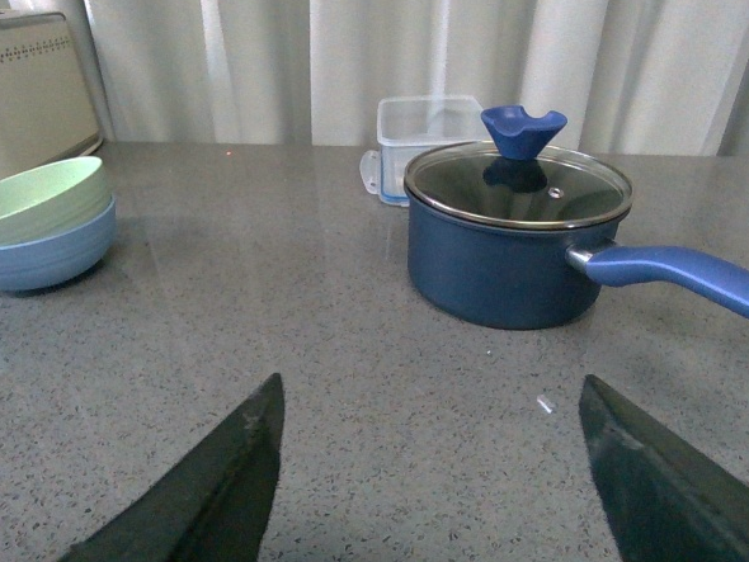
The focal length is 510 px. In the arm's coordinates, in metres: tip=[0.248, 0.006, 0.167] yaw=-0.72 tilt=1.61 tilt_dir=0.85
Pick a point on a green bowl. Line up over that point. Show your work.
Green bowl: pixel (41, 203)
Where the gripper would land: below the image
Error right in the image: about -0.259 m
Error up in the image: about 0.269 m
Image right, in the arm's axes = (cos(yaw), sin(yaw)) = (cos(-0.72), sin(-0.72)) = (0.752, -0.659)
Image up, in the arm's axes = (-sin(yaw), cos(yaw)) = (0.659, 0.752)
Move = error right * image right + error up * image up = -0.259 * (0.752, -0.659) + 0.269 * (0.659, 0.752) = (-0.017, 0.373) m
Target = tip + move = (0.248, 0.006) + (-0.017, 0.373) = (0.231, 0.379) m
Length of the move = sqrt((-0.017)^2 + 0.373^2) = 0.373 m
Lined up to begin with (within 0.02 m)? 0.373 >= 0.02, so no
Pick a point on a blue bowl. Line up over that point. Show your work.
Blue bowl: pixel (46, 261)
Where the gripper would land: below the image
Error right in the image: about -0.268 m
Error up in the image: about 0.264 m
Image right, in the arm's axes = (cos(yaw), sin(yaw)) = (cos(-0.72), sin(-0.72)) = (0.752, -0.659)
Image up, in the arm's axes = (-sin(yaw), cos(yaw)) = (0.659, 0.752)
Move = error right * image right + error up * image up = -0.268 * (0.752, -0.659) + 0.264 * (0.659, 0.752) = (-0.028, 0.375) m
Target = tip + move = (0.248, 0.006) + (-0.028, 0.375) = (0.220, 0.381) m
Length of the move = sqrt((-0.028)^2 + 0.375^2) = 0.376 m
Lined up to begin with (within 0.02 m)? 0.376 >= 0.02, so no
